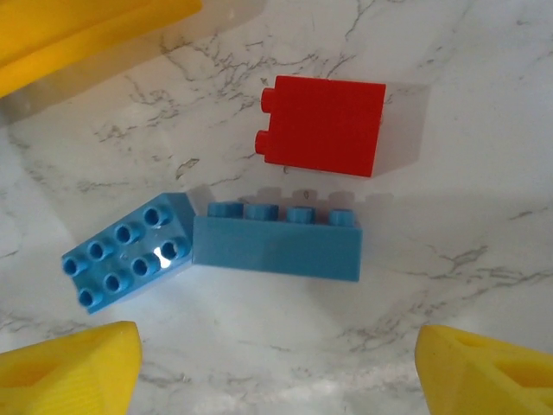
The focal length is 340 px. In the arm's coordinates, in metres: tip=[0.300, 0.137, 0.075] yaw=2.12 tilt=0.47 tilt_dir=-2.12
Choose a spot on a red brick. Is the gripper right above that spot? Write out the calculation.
Red brick: pixel (324, 127)
Spot straight below the gripper: (310, 288)
Offset right in the image ≈ 0.010 m
Offset up in the image ≈ 0.064 m
Image right, in the arm's axes = (cos(yaw), sin(yaw)) = (cos(2.12), sin(2.12)) = (-0.522, 0.853)
Image up, in the arm's axes = (-sin(yaw), cos(yaw)) = (-0.853, -0.522)
Move = offset right * image right + offset up * image up = 0.010 * (-0.522, 0.853) + 0.064 * (-0.853, -0.522) = (-0.060, -0.025) m
Goal = tip + move = (0.300, 0.137) + (-0.060, -0.025) = (0.240, 0.112) m
Distance to move = sqrt((-0.060)^2 + (-0.025)^2) = 0.065 m
Lined up (within 0.02 m)? 0.065 >= 0.02, so no
